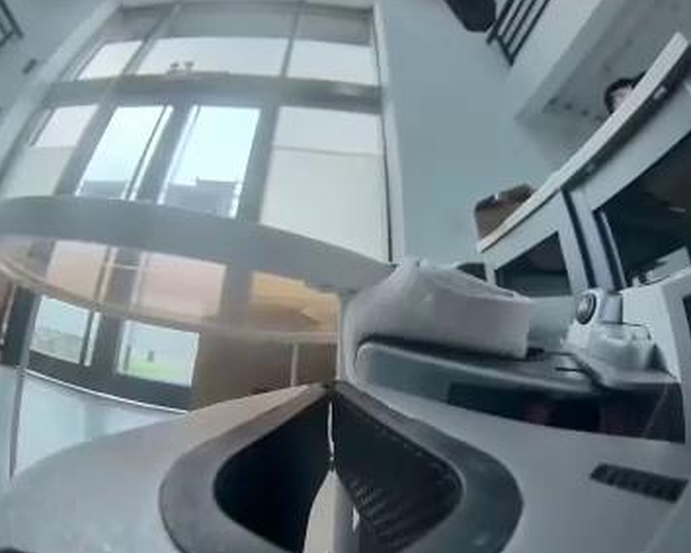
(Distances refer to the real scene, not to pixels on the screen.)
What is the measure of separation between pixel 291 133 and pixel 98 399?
2.370m

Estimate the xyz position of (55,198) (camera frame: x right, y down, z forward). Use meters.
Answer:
(-0.166, -0.040, 0.121)

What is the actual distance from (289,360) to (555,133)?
2.977 m

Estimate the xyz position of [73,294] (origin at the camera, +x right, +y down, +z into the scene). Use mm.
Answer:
(-478, 46, 405)

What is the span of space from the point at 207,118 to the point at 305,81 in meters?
0.953

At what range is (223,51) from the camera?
2.447 metres

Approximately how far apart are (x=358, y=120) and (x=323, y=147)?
1.557ft

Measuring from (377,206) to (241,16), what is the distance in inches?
123.25

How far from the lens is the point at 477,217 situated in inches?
33.84

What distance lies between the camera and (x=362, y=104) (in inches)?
95.86

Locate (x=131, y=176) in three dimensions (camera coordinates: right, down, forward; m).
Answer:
(-1.649, -0.737, 1.858)

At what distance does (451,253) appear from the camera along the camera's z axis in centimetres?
177.5

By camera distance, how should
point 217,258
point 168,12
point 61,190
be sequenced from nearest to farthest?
point 217,258, point 61,190, point 168,12

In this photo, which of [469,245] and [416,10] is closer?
[469,245]

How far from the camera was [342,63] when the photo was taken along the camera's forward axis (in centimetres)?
257.7

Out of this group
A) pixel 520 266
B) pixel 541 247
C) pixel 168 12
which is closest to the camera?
pixel 541 247

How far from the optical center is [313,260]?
0.172 metres

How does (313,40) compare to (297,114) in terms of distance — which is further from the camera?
(313,40)

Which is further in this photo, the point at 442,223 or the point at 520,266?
the point at 442,223

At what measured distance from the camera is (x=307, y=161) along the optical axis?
2172 mm

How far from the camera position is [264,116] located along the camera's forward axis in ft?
7.310

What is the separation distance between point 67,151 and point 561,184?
336.8 cm

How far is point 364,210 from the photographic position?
6.848ft
